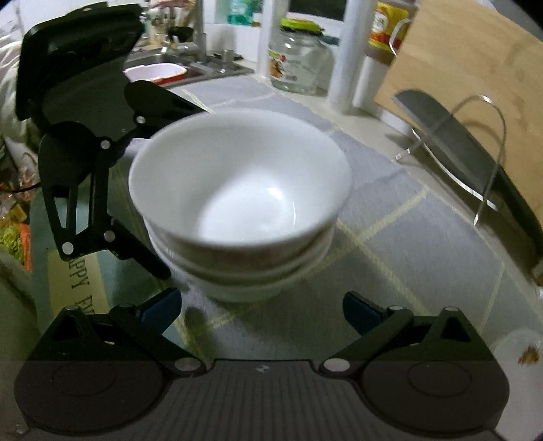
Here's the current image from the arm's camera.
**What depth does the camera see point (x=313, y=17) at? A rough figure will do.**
The camera is 50 centimetres from point (x=313, y=17).

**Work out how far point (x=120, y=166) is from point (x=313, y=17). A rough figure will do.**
Looks like 65 centimetres.

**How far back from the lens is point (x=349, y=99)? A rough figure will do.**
Roughly 38 centimetres from the viewpoint.

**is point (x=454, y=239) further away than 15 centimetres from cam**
yes

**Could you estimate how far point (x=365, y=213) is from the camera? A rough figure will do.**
24 centimetres from the camera.

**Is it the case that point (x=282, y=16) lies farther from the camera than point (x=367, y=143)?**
yes

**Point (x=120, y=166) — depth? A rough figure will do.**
Roughly 25 centimetres.

